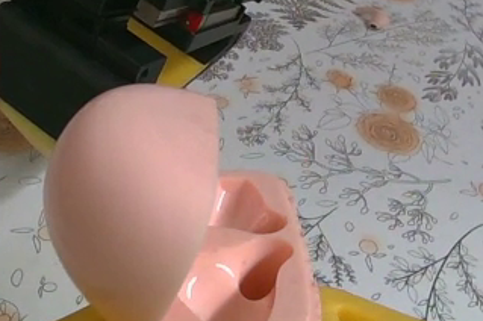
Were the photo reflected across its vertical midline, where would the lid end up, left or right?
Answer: right
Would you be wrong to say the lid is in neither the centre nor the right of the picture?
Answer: no
